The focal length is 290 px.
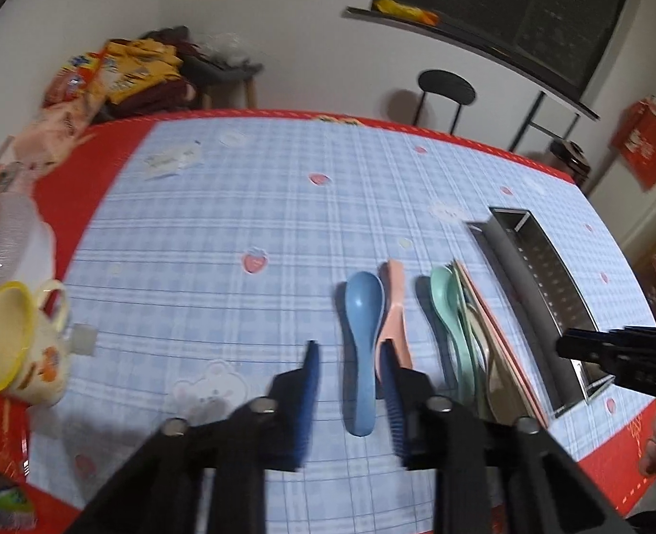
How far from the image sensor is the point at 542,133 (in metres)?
1.232

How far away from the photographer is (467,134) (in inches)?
51.45

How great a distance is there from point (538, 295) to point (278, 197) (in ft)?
1.115

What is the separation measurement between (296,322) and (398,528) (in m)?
0.205

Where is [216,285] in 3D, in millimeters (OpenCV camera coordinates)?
(-110, 17, 274)

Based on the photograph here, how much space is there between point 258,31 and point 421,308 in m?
1.191

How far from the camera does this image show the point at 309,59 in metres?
0.989

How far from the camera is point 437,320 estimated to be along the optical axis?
28.6 centimetres

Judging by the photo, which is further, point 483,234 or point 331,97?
point 331,97

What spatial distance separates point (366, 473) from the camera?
7.47 inches

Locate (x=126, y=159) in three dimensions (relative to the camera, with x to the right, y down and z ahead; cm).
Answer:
(-33.5, -17.8, 38.0)

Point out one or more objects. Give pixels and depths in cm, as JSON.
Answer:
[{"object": "blue spoon", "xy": [362, 334], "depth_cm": 25.4}]

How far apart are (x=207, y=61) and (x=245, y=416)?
101.2 centimetres

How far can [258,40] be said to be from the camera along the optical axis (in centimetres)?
89.4

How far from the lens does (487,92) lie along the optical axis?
1091 millimetres

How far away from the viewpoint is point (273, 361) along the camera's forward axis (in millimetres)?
239

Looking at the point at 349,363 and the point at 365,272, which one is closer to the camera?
the point at 349,363

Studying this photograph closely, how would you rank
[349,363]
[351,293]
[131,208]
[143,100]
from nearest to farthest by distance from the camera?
[349,363] < [351,293] < [131,208] < [143,100]
